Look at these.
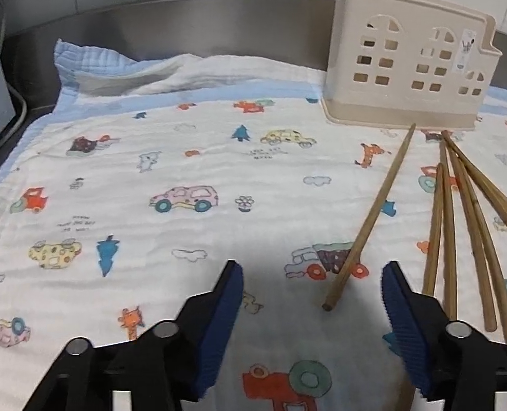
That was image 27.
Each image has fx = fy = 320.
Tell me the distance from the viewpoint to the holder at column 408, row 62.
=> 255 mm
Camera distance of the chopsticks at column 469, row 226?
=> 206 mm
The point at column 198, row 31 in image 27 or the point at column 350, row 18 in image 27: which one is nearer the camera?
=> The point at column 350, row 18 in image 27
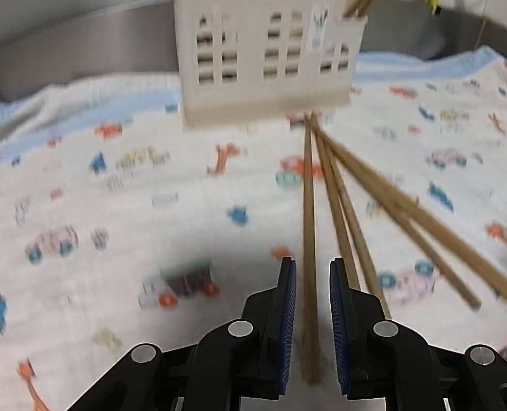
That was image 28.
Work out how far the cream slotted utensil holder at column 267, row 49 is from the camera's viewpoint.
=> 265 mm
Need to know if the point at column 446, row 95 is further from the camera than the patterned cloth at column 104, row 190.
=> Yes
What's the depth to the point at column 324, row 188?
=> 252 mm
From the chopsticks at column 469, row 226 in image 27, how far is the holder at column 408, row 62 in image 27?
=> 166 mm
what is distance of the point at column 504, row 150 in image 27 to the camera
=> 284 mm
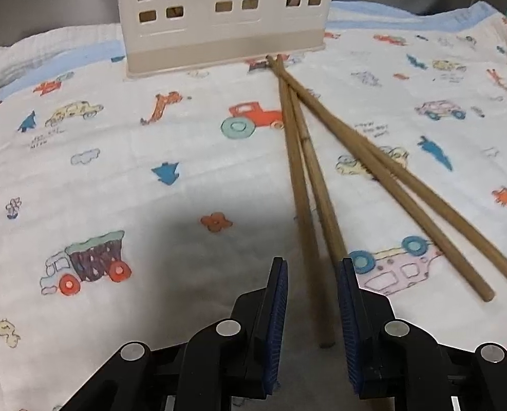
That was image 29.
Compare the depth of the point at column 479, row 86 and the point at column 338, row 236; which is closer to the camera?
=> The point at column 338, row 236
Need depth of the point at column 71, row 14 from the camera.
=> 258 mm
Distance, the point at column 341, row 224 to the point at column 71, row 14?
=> 346 mm
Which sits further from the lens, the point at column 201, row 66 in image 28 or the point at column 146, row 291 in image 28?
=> The point at column 201, row 66 in image 28
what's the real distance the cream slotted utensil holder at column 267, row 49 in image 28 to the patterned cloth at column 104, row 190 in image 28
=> 189 mm
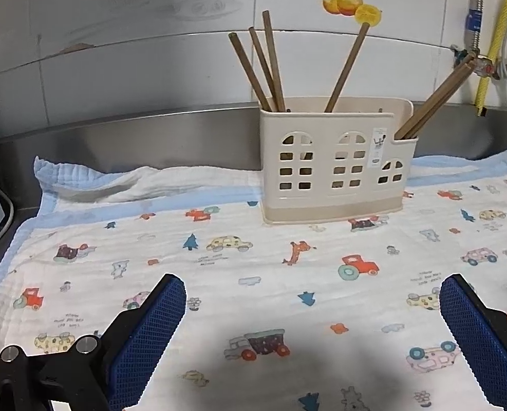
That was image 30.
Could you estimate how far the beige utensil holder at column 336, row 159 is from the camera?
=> 345 mm
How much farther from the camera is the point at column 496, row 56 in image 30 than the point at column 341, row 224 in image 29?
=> 268 mm
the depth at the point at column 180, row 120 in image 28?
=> 319 mm
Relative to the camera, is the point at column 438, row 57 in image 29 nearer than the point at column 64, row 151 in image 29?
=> No
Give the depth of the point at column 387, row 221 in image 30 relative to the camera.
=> 378 mm
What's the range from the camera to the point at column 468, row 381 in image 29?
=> 56 mm
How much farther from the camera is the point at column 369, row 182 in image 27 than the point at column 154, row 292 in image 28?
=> 55 mm
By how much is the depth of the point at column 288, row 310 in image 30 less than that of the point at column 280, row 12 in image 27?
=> 50 mm
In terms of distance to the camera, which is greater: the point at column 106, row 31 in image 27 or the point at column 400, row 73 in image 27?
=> The point at column 106, row 31 in image 27
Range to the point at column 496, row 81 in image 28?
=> 418 mm
